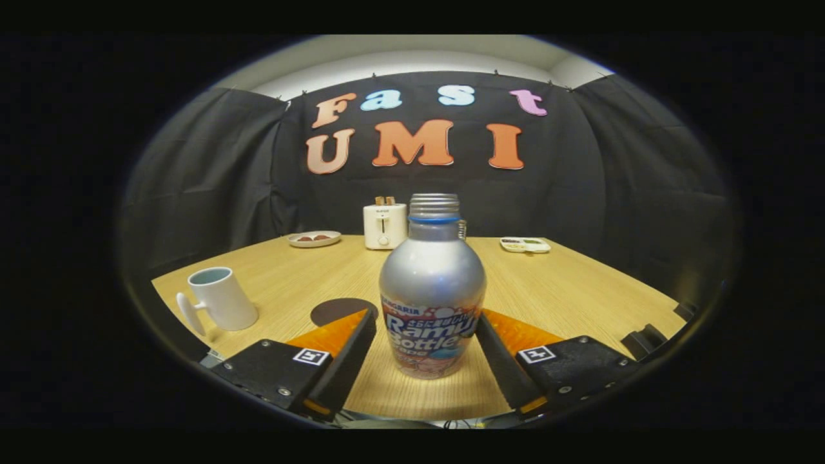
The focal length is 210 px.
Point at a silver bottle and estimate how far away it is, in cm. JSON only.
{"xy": [432, 290], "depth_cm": 10.2}
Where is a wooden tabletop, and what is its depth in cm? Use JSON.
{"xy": [567, 283], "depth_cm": 33.8}
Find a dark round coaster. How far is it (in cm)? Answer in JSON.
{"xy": [338, 310], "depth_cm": 27.3}
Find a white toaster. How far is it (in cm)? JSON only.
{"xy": [385, 225], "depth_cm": 66.8}
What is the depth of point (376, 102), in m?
0.806
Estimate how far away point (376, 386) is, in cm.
13.1
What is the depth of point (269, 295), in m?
0.283
